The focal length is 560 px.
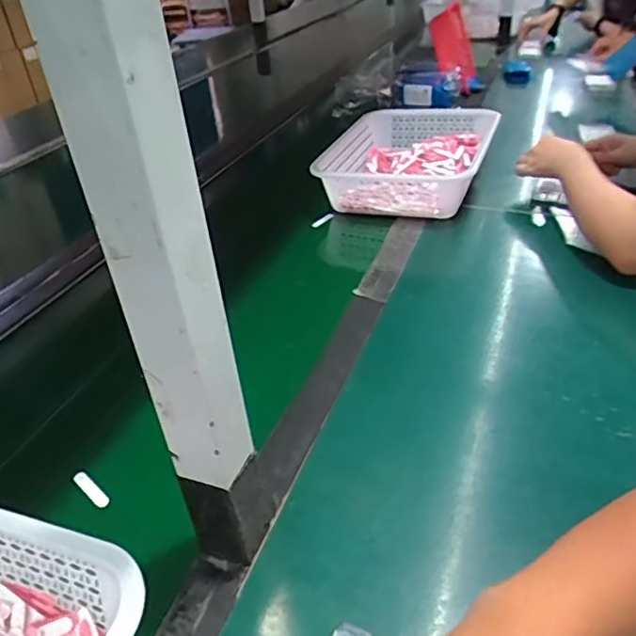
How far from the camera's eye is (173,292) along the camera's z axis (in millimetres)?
291

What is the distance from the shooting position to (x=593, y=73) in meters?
1.882

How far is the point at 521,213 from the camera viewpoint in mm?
958

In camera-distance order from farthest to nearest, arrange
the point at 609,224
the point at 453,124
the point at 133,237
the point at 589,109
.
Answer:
the point at 589,109, the point at 453,124, the point at 609,224, the point at 133,237

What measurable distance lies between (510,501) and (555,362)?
20.3cm

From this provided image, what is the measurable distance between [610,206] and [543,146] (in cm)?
25.4

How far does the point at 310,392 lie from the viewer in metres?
0.605

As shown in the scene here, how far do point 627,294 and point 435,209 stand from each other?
31.3 centimetres

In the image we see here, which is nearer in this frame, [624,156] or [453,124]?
[624,156]

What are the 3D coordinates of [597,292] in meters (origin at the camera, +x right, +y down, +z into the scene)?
(0.367, -0.034, 0.739)

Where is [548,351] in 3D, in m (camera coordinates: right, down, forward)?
(0.260, 0.038, 0.633)

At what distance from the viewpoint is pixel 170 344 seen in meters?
0.313

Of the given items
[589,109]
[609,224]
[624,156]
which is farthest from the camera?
[589,109]

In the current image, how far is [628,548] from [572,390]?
0.272 meters

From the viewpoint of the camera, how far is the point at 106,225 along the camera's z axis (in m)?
0.279

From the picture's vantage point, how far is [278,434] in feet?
1.826

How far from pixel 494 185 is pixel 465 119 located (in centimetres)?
21.8

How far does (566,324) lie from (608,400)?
0.437 feet

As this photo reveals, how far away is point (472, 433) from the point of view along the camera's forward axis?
1.765 ft

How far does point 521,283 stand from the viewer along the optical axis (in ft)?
2.478

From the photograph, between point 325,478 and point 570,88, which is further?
point 570,88

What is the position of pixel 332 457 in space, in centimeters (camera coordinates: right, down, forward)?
(1.4, 13.0, 52.4)

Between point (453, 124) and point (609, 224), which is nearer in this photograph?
point (609, 224)
